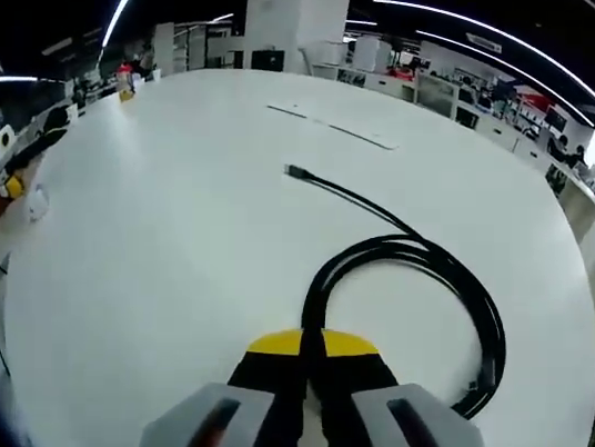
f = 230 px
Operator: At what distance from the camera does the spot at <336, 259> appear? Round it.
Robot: 16 cm.
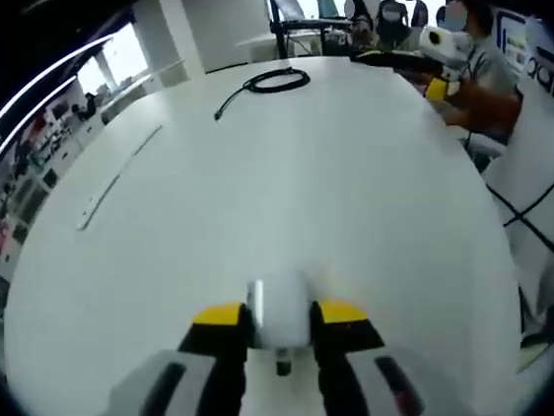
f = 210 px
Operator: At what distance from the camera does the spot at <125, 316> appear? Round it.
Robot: 14 cm.
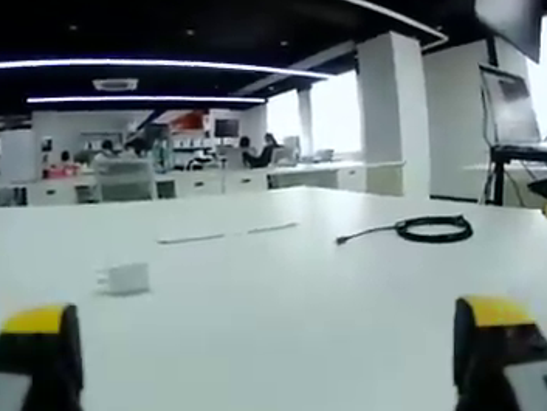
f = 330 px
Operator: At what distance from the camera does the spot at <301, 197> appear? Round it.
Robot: 111 cm.
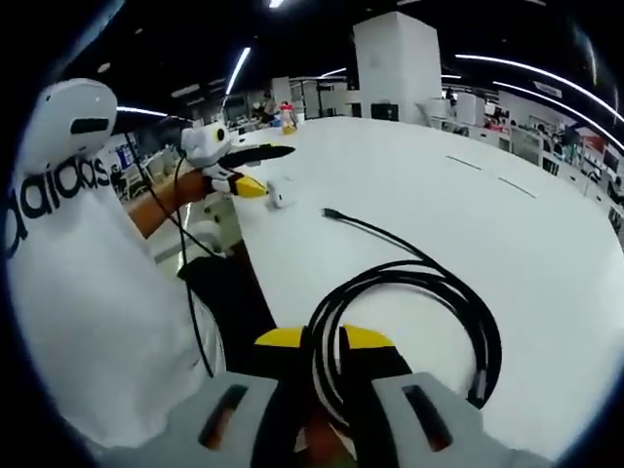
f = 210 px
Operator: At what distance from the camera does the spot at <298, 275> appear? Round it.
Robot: 19 cm.
